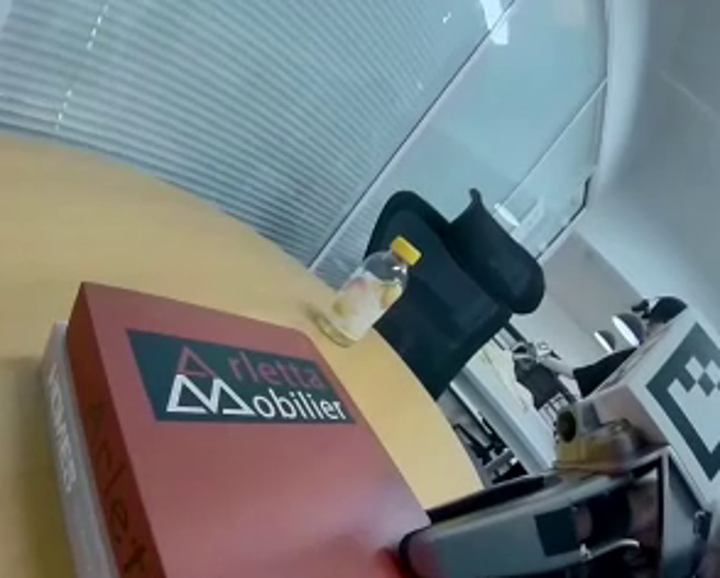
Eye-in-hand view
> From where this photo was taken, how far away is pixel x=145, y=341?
approximately 14.4 cm
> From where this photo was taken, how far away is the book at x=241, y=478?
approximately 11.9 cm
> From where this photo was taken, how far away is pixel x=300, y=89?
approximately 89.9 cm
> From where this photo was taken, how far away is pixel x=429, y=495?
approximately 39.1 cm
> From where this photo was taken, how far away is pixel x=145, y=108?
approximately 65.2 cm
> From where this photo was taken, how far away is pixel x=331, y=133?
approximately 106.2 cm
